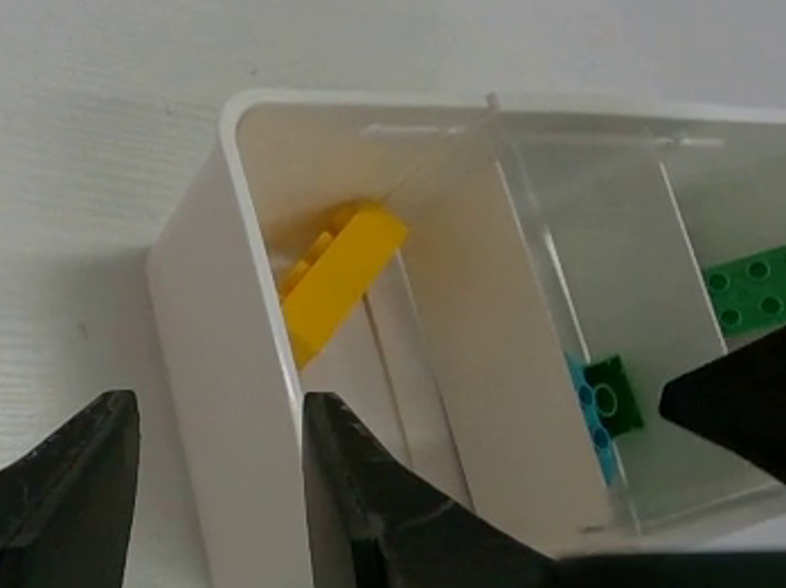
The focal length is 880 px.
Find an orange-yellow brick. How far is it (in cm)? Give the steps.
Location: (329, 280)
Endpoints: (305, 258), (358, 300)
Apparent span = sqrt((358 - 305)^2 + (300 - 258)^2) = 68 px
Physical span ≈ 2.3 cm
Distance = focal length * physical span / apparent span = 880 * 2.3 / 68 = 29.8 cm
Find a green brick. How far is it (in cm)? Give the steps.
Location: (609, 381)
Endpoints: (599, 360), (626, 432)
Apparent span = sqrt((626 - 599)^2 + (432 - 360)^2) = 77 px
Physical span ≈ 3.1 cm
Distance = focal length * physical span / apparent span = 880 * 3.1 / 77 = 35.4 cm
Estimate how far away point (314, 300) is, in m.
0.286
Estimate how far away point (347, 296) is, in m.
0.291
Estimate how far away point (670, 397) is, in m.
0.281
